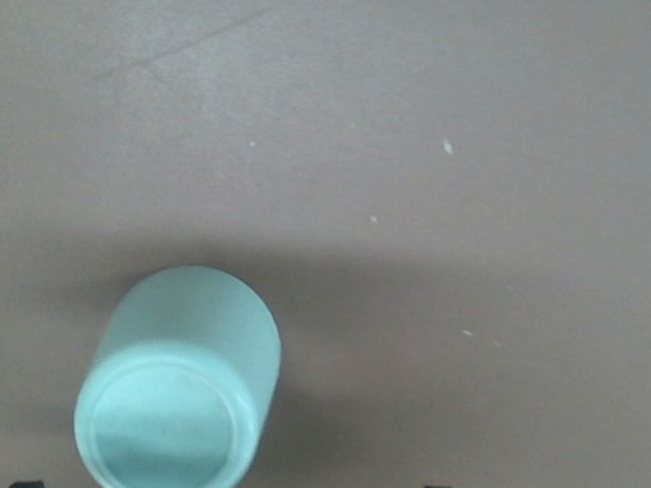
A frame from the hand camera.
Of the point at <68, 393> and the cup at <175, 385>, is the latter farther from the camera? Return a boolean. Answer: False
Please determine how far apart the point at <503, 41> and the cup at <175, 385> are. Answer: 0.188 m.
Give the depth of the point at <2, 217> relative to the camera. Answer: 0.254 m.
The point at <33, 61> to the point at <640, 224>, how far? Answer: 0.260 m.
